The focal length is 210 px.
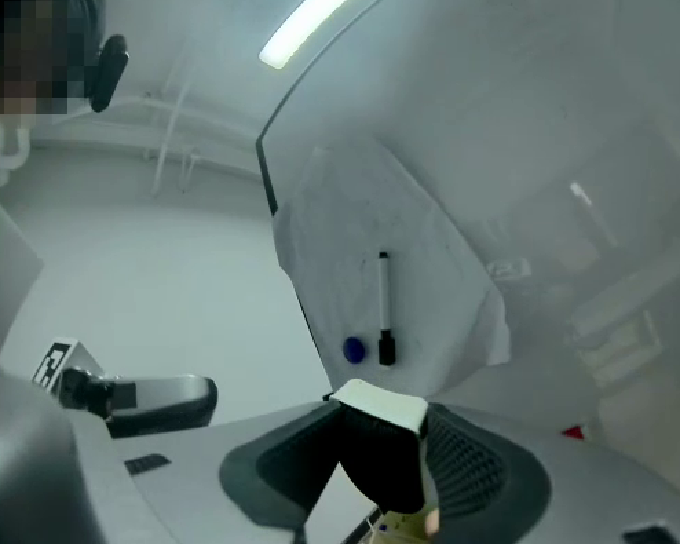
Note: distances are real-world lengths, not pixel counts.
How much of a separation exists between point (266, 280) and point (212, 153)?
4.408 feet

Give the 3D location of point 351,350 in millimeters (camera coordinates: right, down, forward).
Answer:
(11, 85, 215)

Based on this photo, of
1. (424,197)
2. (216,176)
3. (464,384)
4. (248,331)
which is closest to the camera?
(464,384)

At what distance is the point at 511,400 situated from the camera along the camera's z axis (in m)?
0.105

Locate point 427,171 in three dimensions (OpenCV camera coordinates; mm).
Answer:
(75, -94, 172)

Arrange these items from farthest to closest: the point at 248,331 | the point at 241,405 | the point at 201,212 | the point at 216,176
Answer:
the point at 216,176 → the point at 201,212 → the point at 248,331 → the point at 241,405

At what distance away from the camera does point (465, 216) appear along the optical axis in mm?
145

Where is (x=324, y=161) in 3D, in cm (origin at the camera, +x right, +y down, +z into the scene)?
(-2.3, -13.9, 25.7)

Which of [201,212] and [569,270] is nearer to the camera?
[569,270]

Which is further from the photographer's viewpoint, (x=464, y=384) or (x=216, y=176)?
(x=216, y=176)

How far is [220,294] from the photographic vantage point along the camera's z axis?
1.495 metres

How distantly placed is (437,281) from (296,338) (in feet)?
5.398

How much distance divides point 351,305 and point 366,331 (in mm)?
34

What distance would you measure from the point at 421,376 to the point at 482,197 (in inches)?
6.35

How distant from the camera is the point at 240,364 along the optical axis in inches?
49.55

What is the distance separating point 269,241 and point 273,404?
4.993 feet

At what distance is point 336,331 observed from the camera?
0.242 meters

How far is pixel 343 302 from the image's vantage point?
236 mm

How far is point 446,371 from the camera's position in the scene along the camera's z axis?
14.4 cm

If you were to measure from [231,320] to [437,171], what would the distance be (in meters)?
1.576

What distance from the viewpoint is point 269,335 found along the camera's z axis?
4.998ft

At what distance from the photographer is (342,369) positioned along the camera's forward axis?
0.231 m

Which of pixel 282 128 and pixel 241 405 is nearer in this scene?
pixel 282 128
